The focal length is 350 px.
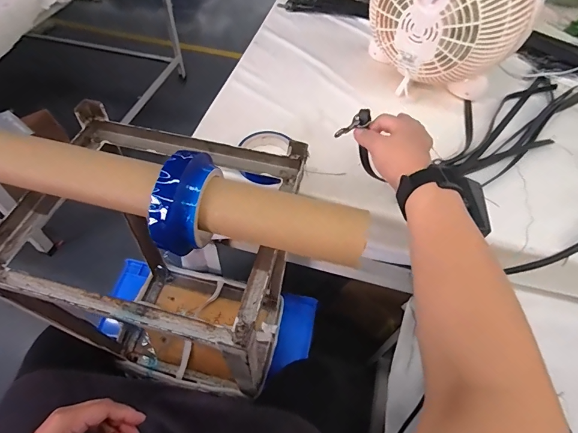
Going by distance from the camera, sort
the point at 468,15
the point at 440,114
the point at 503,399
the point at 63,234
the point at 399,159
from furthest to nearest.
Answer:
the point at 63,234 > the point at 440,114 > the point at 468,15 > the point at 399,159 > the point at 503,399

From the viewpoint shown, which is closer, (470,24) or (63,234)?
(470,24)

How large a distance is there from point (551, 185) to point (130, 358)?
0.880 metres

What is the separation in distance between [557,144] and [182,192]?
0.656 metres

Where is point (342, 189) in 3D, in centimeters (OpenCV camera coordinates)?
(8.7, -4.5, 58.6)

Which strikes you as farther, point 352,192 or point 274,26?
point 274,26

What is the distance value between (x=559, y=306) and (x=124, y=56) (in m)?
2.646

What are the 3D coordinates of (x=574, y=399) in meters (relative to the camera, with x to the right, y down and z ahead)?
(0.410, 0.265, 0.528)

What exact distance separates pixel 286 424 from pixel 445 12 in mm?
712

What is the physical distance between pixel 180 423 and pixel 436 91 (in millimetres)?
776

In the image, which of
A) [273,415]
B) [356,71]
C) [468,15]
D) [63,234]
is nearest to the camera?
[468,15]

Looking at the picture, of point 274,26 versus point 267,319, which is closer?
point 267,319

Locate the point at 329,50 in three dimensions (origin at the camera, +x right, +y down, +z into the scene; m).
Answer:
(0.101, -0.421, 0.893)

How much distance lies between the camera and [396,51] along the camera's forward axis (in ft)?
2.143

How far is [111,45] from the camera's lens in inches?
93.20

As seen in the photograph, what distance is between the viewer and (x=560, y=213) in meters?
0.556

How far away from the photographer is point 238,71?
768 millimetres

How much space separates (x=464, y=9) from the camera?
0.543 meters

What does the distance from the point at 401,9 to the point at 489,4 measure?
0.129 meters

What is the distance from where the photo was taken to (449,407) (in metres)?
0.221

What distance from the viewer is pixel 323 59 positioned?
91.1 cm

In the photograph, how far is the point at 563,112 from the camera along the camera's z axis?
0.724m

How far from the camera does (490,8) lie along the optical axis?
53.4 centimetres
